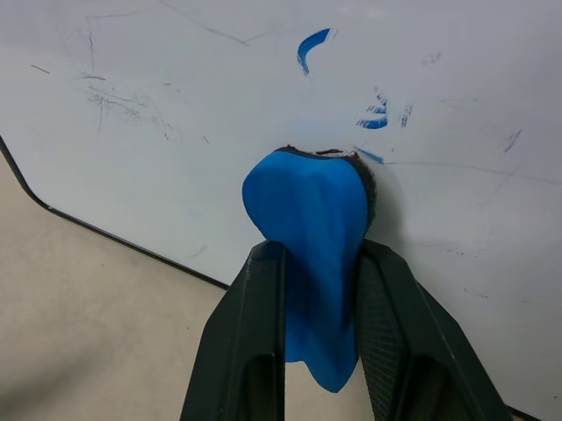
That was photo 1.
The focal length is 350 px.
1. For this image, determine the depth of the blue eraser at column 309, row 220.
81mm.
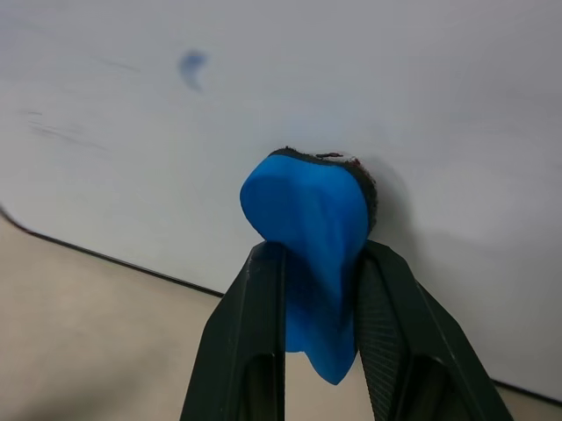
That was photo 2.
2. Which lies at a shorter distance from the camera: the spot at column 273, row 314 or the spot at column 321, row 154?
The spot at column 273, row 314.
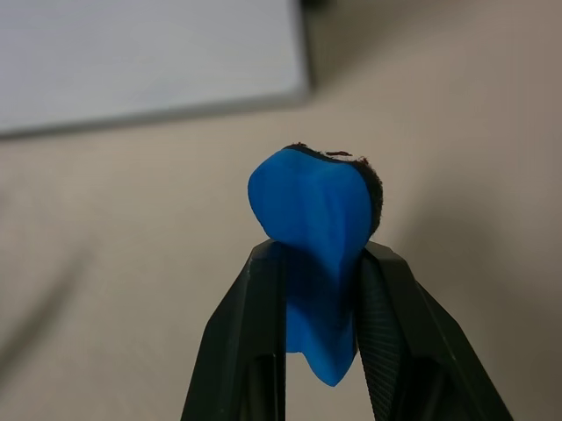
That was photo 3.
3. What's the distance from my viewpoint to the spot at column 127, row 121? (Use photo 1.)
116mm.
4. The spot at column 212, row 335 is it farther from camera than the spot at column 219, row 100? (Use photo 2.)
No.
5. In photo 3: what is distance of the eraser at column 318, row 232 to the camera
81mm.
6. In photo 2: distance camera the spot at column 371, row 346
76mm.
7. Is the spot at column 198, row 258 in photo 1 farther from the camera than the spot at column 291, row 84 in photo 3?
No.
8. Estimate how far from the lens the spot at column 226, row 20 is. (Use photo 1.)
81mm.
